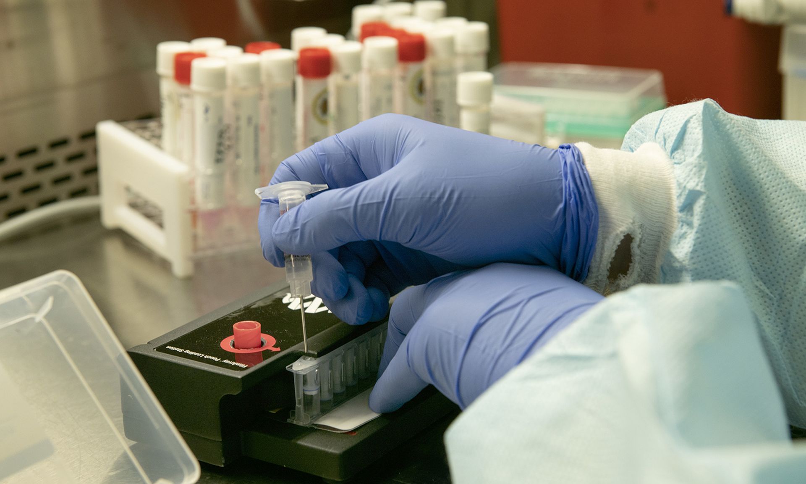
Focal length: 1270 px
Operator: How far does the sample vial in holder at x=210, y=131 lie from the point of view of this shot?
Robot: 75.6 cm
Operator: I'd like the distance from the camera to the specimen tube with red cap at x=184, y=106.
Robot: 77.1 cm
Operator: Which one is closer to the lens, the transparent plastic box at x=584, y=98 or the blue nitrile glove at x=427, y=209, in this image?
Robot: the blue nitrile glove
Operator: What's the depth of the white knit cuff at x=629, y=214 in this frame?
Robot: 58.6 cm
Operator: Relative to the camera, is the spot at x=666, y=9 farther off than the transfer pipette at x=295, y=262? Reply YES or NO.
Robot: YES
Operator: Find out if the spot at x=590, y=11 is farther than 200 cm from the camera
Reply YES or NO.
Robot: NO
